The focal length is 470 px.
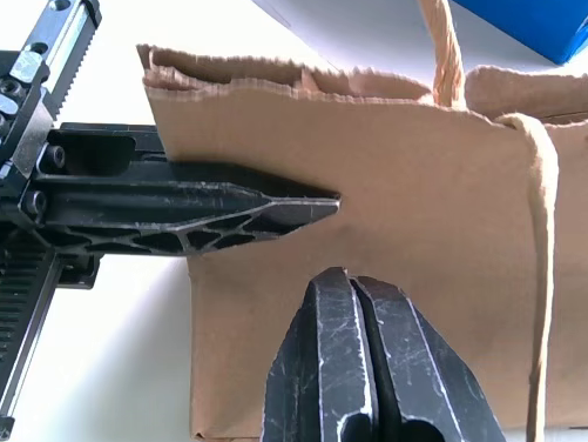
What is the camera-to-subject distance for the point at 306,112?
9.3 cm

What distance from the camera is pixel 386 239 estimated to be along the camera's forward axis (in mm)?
110

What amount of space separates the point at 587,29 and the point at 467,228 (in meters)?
0.231

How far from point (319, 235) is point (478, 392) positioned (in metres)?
0.058

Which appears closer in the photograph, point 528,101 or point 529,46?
point 528,101

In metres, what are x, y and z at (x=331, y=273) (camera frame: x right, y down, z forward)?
(0.007, 0.010, 0.088)

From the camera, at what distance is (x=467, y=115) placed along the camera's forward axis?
85mm

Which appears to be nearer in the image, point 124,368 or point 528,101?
point 528,101

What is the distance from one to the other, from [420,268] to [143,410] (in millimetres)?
109

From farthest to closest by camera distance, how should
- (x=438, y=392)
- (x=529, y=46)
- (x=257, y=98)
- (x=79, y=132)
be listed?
(x=529, y=46), (x=79, y=132), (x=257, y=98), (x=438, y=392)

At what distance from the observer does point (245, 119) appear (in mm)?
97

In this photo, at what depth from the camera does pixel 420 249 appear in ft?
0.359

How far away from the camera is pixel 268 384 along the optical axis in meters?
0.064

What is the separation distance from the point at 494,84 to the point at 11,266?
0.134 meters

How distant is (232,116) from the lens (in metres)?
0.098

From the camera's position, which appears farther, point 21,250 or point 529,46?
point 529,46

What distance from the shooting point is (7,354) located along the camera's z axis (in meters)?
0.117

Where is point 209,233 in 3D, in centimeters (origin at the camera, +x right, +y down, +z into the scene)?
(-2.0, 0.3, 11.0)

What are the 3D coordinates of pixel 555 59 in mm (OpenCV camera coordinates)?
(153, -95, 266)

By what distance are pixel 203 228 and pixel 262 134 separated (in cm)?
2.6

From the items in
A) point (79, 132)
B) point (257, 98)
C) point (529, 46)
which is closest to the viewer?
point (257, 98)

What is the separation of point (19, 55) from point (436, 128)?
10.6cm

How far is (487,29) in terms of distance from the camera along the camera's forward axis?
28.2 centimetres
